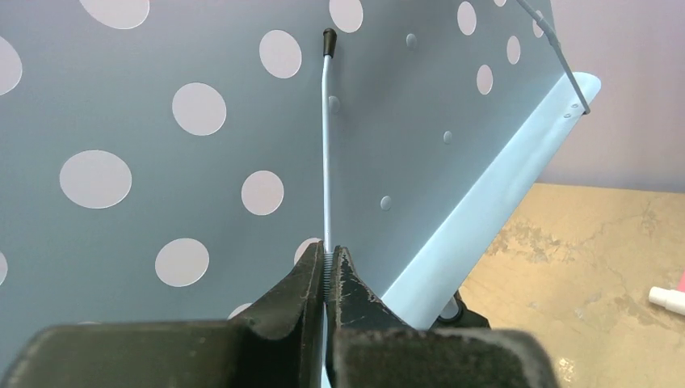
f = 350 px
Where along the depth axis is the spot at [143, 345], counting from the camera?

About 0.032 m.

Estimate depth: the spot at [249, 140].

About 0.152 m.

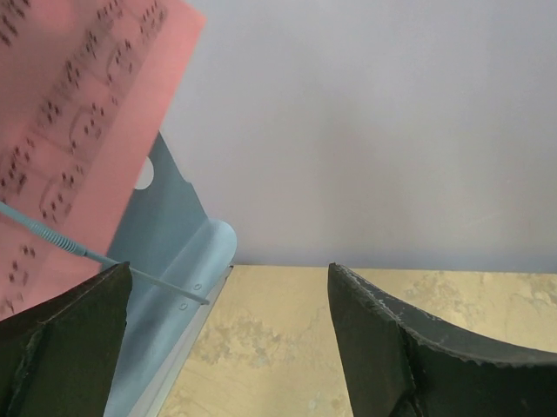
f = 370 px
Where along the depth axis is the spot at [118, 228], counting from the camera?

About 0.190 m.

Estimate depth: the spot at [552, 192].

About 0.594 m.

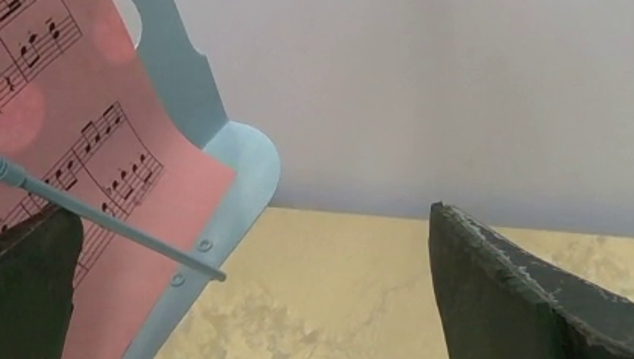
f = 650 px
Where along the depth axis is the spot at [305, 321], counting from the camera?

About 0.719 m.

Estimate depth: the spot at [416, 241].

About 0.769 m.

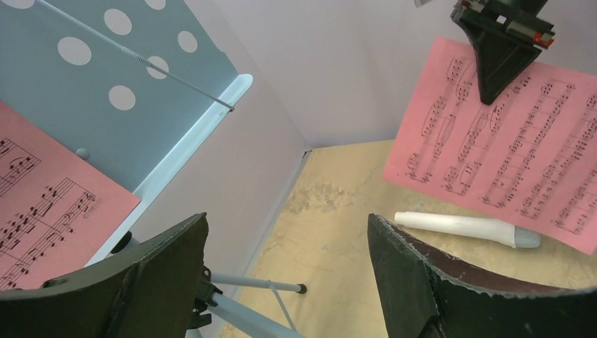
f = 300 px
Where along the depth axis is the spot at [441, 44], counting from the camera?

About 0.371 m.

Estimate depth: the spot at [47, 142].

About 0.207 m.

